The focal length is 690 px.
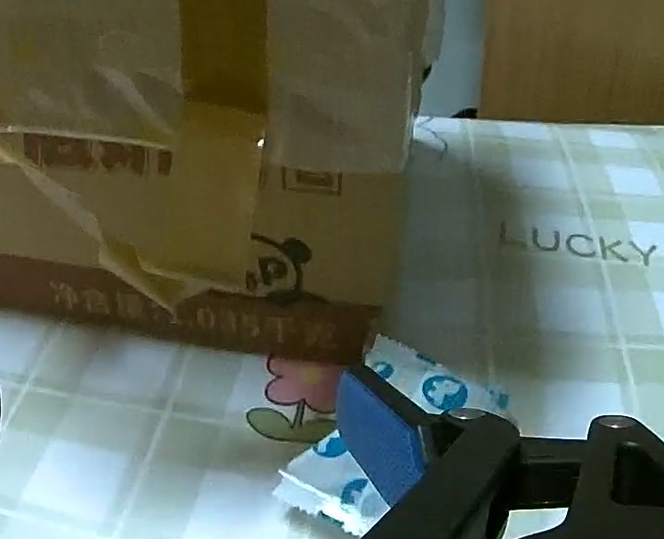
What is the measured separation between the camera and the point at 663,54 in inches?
21.72

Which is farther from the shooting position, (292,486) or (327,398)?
(327,398)

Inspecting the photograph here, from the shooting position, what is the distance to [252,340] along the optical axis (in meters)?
0.296

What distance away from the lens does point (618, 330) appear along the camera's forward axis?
313 millimetres

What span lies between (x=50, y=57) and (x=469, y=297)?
218 millimetres

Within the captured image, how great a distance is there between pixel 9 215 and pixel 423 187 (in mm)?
237

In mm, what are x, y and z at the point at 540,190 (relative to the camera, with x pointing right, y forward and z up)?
(129, 406, 45)

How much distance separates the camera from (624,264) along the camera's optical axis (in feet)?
1.152

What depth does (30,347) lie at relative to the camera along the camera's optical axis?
297mm

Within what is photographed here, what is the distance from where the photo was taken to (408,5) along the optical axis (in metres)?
0.199

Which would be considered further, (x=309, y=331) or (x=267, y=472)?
(x=309, y=331)

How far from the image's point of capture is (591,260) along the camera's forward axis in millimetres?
354

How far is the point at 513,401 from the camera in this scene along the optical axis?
0.926ft

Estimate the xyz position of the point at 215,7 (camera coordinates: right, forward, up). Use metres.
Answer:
(-0.034, 0.201, 0.081)

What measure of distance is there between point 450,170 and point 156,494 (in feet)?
0.883

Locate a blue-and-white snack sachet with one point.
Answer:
(432, 394)

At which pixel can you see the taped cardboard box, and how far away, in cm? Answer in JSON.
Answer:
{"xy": [90, 33], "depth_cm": 21.2}

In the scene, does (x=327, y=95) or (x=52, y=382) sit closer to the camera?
(x=327, y=95)

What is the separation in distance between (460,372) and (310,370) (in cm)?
6.5
